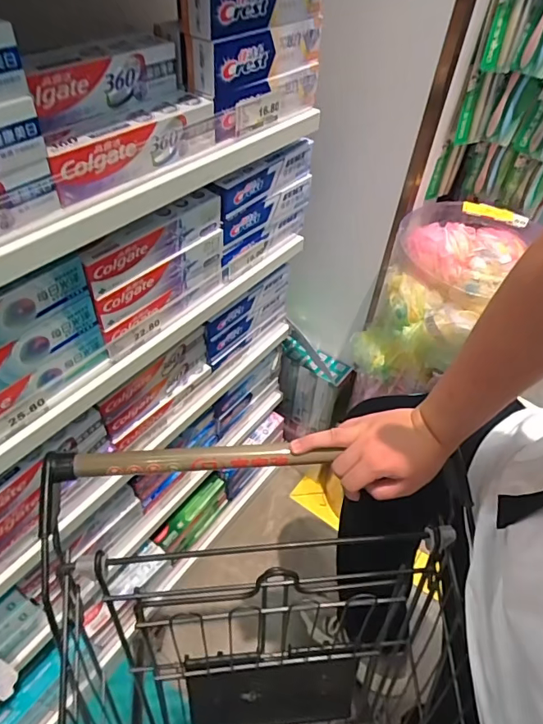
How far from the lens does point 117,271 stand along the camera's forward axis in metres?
0.562

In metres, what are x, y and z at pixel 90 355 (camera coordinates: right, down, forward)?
(-0.233, -0.008, 0.595)

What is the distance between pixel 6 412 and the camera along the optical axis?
52.9cm

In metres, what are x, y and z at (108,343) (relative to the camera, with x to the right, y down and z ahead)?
(-0.216, -0.024, 0.612)

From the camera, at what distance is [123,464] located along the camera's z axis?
0.500m

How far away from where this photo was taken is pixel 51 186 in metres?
0.446

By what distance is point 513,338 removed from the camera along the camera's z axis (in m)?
0.375

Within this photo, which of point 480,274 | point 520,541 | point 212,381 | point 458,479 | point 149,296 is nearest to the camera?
point 520,541

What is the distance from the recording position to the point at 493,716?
1.338 feet

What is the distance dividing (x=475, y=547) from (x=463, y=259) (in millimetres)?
492

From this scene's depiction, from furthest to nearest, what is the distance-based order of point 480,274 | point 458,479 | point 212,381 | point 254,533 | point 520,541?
point 254,533, point 212,381, point 480,274, point 458,479, point 520,541

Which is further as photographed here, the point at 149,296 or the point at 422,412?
the point at 149,296

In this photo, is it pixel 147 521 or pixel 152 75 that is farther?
pixel 147 521

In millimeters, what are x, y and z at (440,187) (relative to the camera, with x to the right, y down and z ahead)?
(343, -355, 934)

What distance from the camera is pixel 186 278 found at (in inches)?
26.71

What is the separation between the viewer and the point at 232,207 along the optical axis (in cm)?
67.5

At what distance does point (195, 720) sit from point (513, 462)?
0.514 meters

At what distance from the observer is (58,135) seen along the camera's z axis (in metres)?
0.461

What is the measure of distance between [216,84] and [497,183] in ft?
2.032

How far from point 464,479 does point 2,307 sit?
0.550 metres

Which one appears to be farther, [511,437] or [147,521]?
[147,521]

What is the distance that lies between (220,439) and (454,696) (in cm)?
68.6

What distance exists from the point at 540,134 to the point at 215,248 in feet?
1.950
